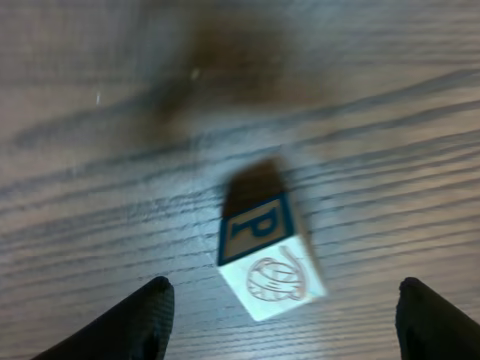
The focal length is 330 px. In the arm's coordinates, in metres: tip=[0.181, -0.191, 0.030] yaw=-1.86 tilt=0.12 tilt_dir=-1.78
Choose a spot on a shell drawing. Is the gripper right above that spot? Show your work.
Shell drawing: at (276, 281)
Going straight down, the gripper lands at: (273, 267)
Offset right in the picture ≈ 0.002 m
Offset up in the picture ≈ -0.006 m
Picture right, in the arm's axes = (cos(yaw), sin(yaw)) = (cos(-1.86), sin(-1.86)) = (-0.285, -0.958)
Picture up, in the arm's axes = (-sin(yaw), cos(yaw)) = (0.958, -0.285)
Move = offset right * picture right + offset up * picture up = 0.002 * (-0.285, -0.958) + (-0.006) * (0.958, -0.285) = (-0.006, 0.000) m
New position = tip + move = (0.181, -0.191) + (-0.006, 0.000) = (0.175, -0.191) m
Distance to move = sqrt((-0.006)^2 + 0.000^2) = 0.006 m
Lined up (within 0.02 m)? 0.006 < 0.02, so yes
